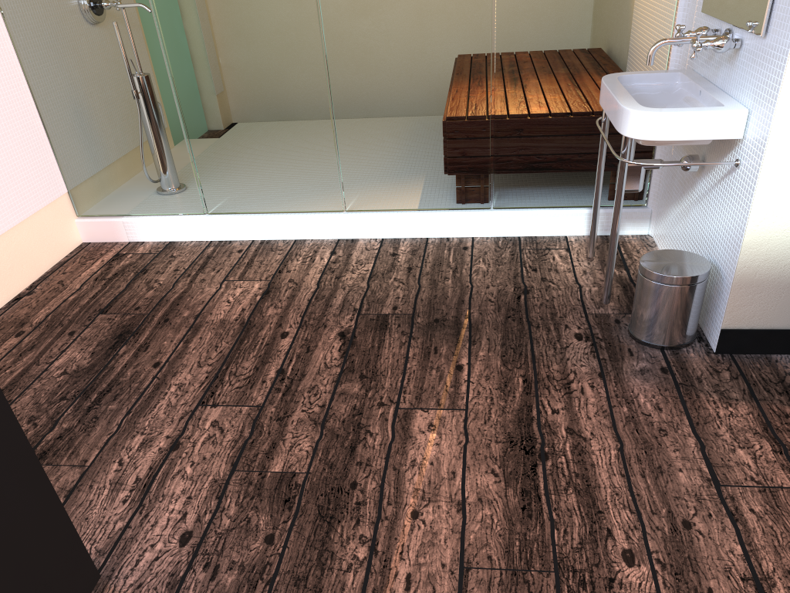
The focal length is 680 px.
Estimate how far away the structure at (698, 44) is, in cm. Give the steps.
Endpoints: (646, 56), (741, 38)
Actual span ≈ 29.9 cm
Span in the image = sqrt((741 - 646)^2 + (56 - 38)^2) = 97 px
Depth = focal length * actual span / span in the image = 680 * 29.9 / 97 = 209.6 cm
